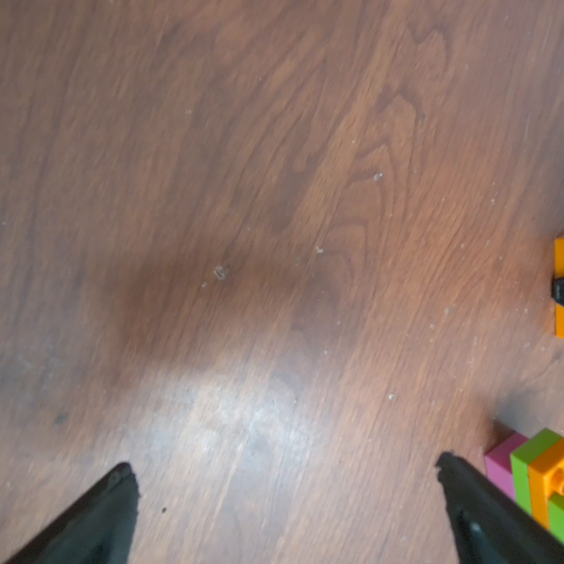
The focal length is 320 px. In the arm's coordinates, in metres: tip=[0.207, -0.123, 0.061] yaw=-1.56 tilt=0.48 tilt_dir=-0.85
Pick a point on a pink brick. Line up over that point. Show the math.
Pink brick: pixel (498, 466)
Spot straight below the gripper: (250, 391)
Offset right in the image ≈ 0.153 m
Offset up in the image ≈ -0.069 m
Image right, in the arm's axes = (cos(yaw), sin(yaw)) = (cos(-1.56), sin(-1.56)) = (0.011, -1.000)
Image up, in the arm's axes = (-sin(yaw), cos(yaw)) = (1.000, 0.011)
Move = offset right × image right + offset up × image up = 0.153 × (0.011, -1.000) + (-0.069) × (1.000, 0.011) = (-0.067, -0.154) m
Target = tip + move = (0.207, -0.123) + (-0.067, -0.154) = (0.140, -0.277) m
Length of the move = √((-0.067)² + (-0.154)²) = 0.168 m
Already lined up (within 0.02 m)? 0.168 ≥ 0.02, so no
